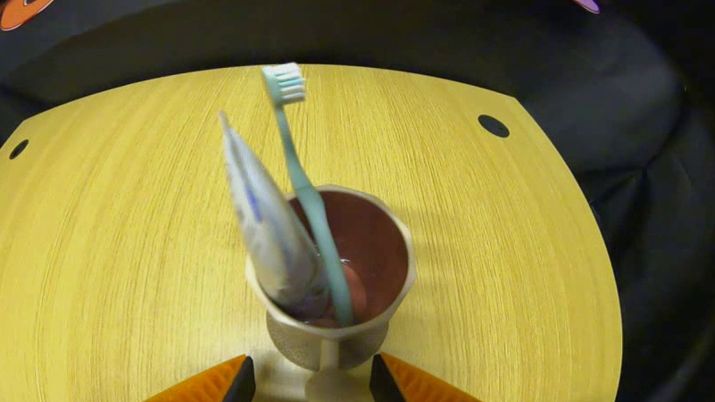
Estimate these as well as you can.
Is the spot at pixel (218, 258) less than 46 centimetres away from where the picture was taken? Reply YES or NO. YES
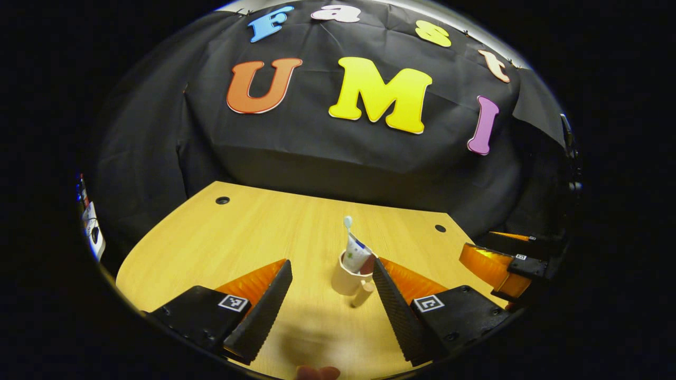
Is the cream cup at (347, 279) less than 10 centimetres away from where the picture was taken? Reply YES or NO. NO
